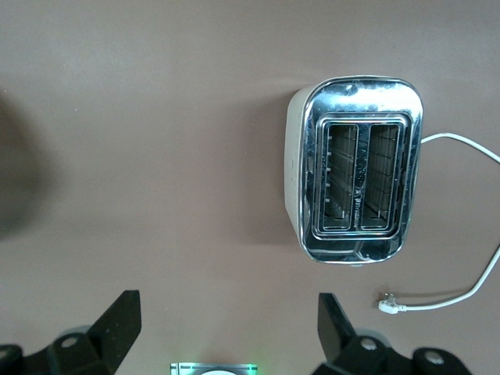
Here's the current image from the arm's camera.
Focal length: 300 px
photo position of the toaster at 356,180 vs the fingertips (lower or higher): higher
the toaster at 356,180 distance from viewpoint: 397 mm
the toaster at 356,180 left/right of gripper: right
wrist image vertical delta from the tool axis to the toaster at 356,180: 43 mm up
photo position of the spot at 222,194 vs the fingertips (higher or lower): higher
